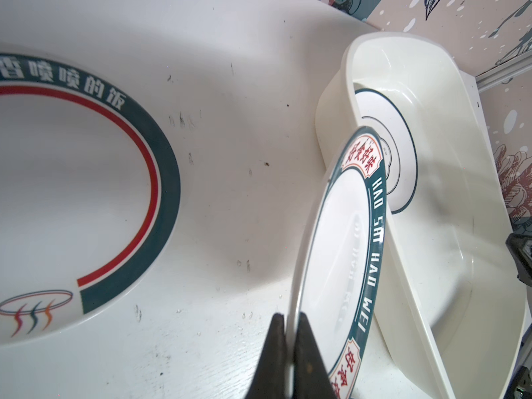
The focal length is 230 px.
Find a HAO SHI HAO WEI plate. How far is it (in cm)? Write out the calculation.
Location: (75, 183)
Edge pixels: (75, 67), (75, 321)
Size in pixels = 321 - 67 = 254 px
Actual size ~ 17.4 cm
Distance = focal length * actual size / size in pixels = 230 * 17.4 / 254 = 15.8 cm
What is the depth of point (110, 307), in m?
0.174
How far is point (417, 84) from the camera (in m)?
0.404
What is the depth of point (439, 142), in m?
0.437
